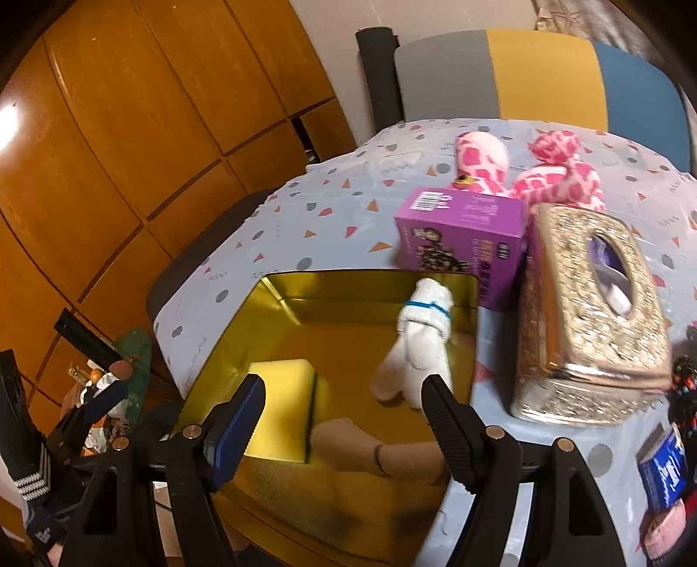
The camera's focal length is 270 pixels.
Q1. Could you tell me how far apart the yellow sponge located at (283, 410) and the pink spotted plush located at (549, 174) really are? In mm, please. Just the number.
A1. 389

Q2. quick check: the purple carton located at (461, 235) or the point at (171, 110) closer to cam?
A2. purple carton located at (461, 235)

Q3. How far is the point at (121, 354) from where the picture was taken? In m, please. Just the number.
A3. 0.517

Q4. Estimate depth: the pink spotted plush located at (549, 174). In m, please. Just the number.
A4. 0.217

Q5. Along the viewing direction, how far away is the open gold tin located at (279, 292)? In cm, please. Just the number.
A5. 37.0

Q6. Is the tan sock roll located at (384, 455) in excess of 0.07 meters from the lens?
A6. yes

